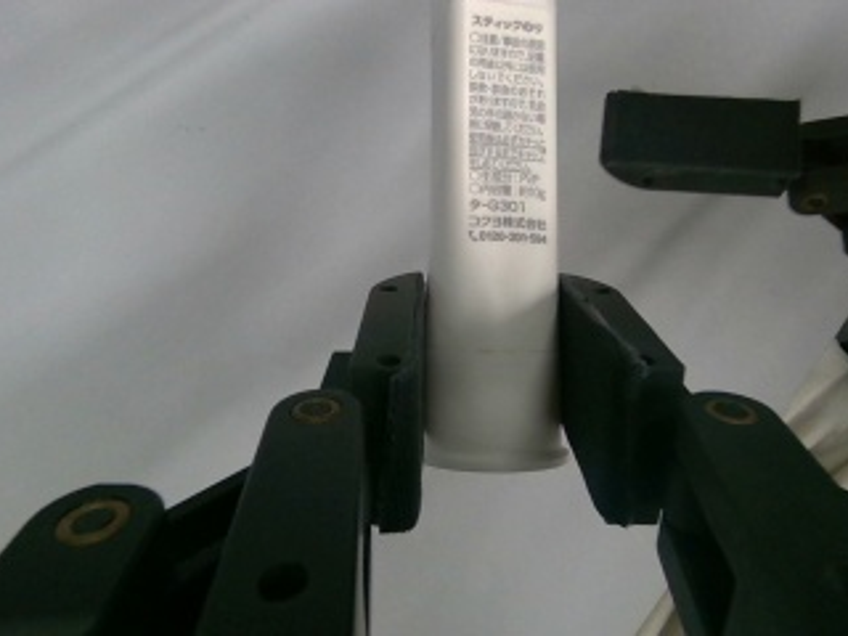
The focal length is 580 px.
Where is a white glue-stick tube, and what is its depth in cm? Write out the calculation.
Position in the image: (491, 300)
Opposite edges: (433, 235), (555, 235)
Apparent size = 555 - 433 = 122 px
Actual size ~ 2.1 cm
Distance from the camera = focal length * actual size / apparent size = 580 * 2.1 / 122 = 10.0 cm
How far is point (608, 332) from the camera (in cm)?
8.5
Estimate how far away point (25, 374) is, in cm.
13.8
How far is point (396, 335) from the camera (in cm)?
8.5
